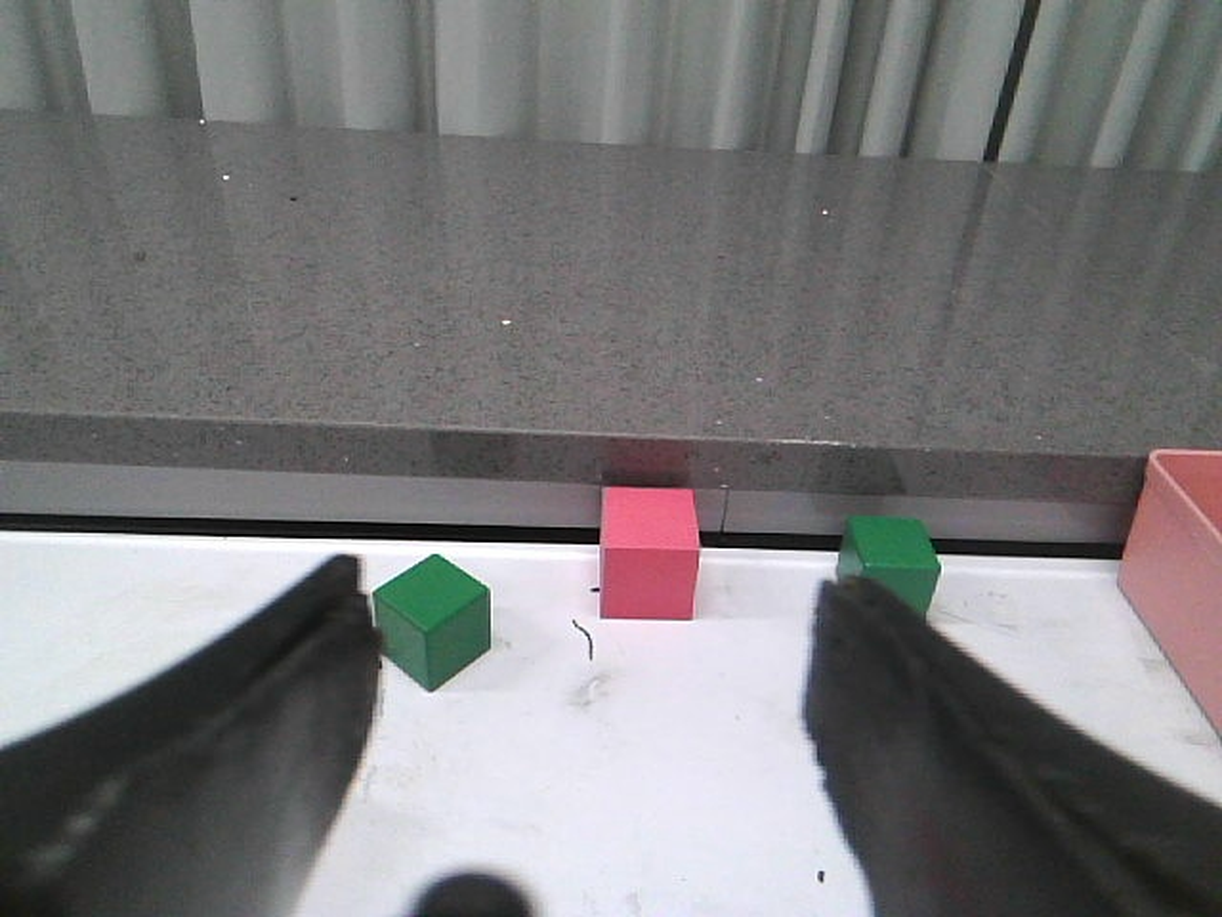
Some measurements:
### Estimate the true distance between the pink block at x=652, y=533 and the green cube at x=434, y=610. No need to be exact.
14 cm

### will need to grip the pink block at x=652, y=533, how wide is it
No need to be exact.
6 cm

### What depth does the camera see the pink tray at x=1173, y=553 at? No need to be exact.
57 cm

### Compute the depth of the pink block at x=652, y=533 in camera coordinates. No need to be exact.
58 cm

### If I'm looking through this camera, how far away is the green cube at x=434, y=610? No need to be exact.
53 cm

